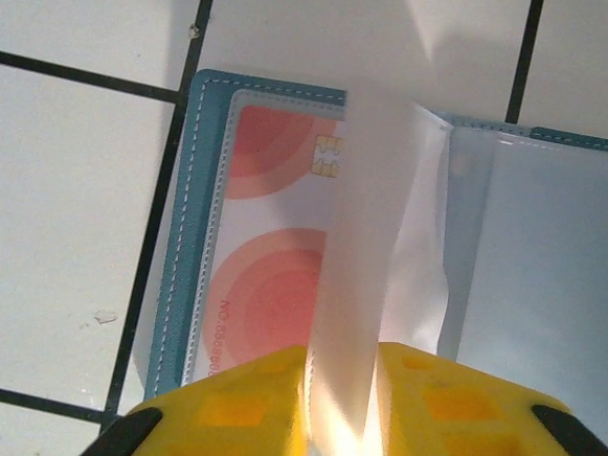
If the white credit card at pixel 267,272 tows the translucent sleeve leaf at pixel 365,230 behind it, which way is the pair heading in the image, left or right? Answer: left
If the white credit card at pixel 267,272 drifted to the left in the image and the translucent sleeve leaf at pixel 365,230 didn't move, would the two get closer horizontally? Answer: no
Scanning this image right to left, as in Arabic, would you reach the card holder at pixel 180,272 after or before the centre? Answer: after
